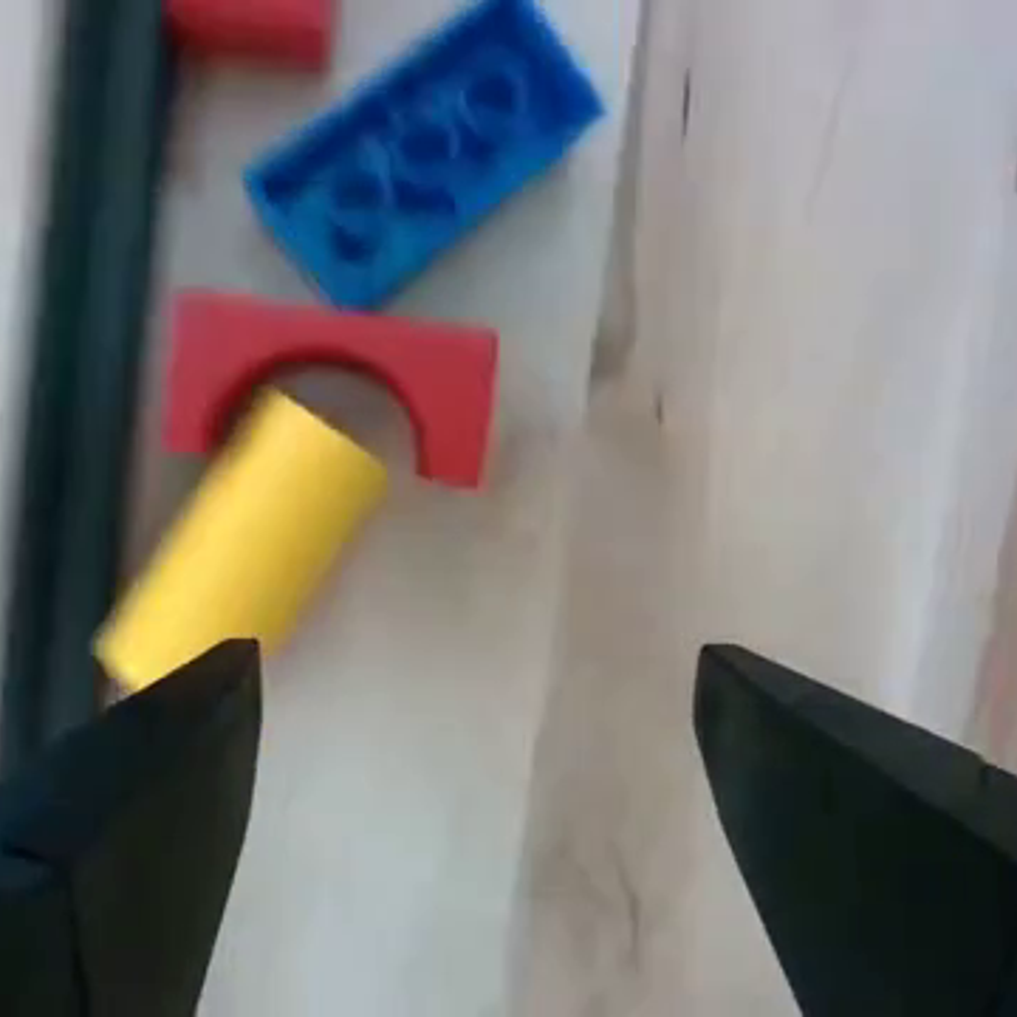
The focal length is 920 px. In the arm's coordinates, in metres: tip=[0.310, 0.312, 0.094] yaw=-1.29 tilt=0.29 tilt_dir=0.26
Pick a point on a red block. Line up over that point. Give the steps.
Red block: at (247, 337)
Spot straight below the gripper: (442, 582)
Error right in the picture: about -0.035 m
Error up in the picture: about 0.047 m
Picture right, in the arm's axes = (cos(yaw), sin(yaw)) = (cos(-1.29), sin(-1.29)) = (0.277, -0.961)
Picture up, in the arm's axes = (-sin(yaw), cos(yaw)) = (0.961, 0.277)
Move = error right * picture right + error up * picture up = -0.035 * (0.277, -0.961) + 0.047 * (0.961, 0.277) = (0.035, 0.047) m
New position = tip + move = (0.310, 0.312) + (0.035, 0.047) = (0.345, 0.359) m
Length of the move = sqrt(0.035^2 + 0.047^2) = 0.059 m
Lined up to begin with (within 0.02 m)? 0.059 >= 0.02, so no
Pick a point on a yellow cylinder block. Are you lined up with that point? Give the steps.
Yellow cylinder block: at (289, 492)
Spot straight below the gripper: (442, 582)
Error right in the picture: about -0.029 m
Error up in the picture: about 0.020 m
Picture right, in the arm's axes = (cos(yaw), sin(yaw)) = (cos(-1.29), sin(-1.29)) = (0.277, -0.961)
Picture up, in the arm's axes = (-sin(yaw), cos(yaw)) = (0.961, 0.277)
Move = error right * picture right + error up * picture up = -0.029 * (0.277, -0.961) + 0.020 * (0.961, 0.277) = (0.011, 0.033) m
New position = tip + move = (0.310, 0.312) + (0.011, 0.033) = (0.321, 0.345) m
Length of the move = sqrt(0.011^2 + 0.033^2) = 0.035 m
Lined up (within 0.02 m)? 0.035 >= 0.02, so no
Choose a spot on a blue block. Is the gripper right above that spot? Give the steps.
Blue block: at (447, 131)
Spot straight below the gripper: (442, 582)
Error right in the picture: about 0.000 m
Error up in the picture: about 0.086 m
Picture right, in the arm's axes = (cos(yaw), sin(yaw)) = (cos(-1.29), sin(-1.29)) = (0.277, -0.961)
Picture up, in the arm's axes = (-sin(yaw), cos(yaw)) = (0.961, 0.277)
Move = error right * picture right + error up * picture up = 0.000 * (0.277, -0.961) + 0.086 * (0.961, 0.277) = (0.083, 0.024) m
New position = tip + move = (0.310, 0.312) + (0.083, 0.024) = (0.393, 0.336) m
Length of the move = sqrt(0.083^2 + 0.024^2) = 0.086 m
Lined up (within 0.02 m)? 0.086 >= 0.02, so no
